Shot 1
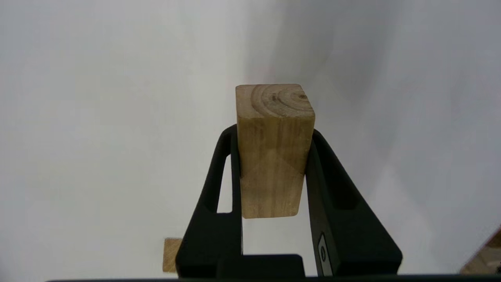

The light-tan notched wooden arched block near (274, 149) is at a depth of 10 centimeters.
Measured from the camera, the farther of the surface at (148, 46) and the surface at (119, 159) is the surface at (119, 159).
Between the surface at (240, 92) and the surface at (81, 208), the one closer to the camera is the surface at (240, 92).
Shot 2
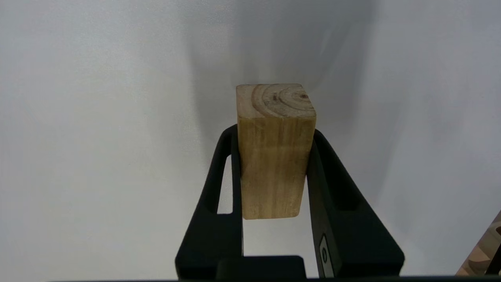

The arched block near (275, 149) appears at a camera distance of 10 centimeters.
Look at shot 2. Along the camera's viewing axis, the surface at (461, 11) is 11 centimeters out.
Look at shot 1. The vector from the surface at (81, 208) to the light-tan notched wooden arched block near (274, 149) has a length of 26 centimeters.
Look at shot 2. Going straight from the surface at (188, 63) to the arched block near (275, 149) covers 6 centimeters.
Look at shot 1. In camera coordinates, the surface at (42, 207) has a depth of 27 centimeters.
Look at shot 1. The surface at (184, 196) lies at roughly 24 centimeters from the camera.
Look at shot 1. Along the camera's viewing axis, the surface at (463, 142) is 18 centimeters out.
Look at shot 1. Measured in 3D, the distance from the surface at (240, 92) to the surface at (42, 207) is 29 centimeters.
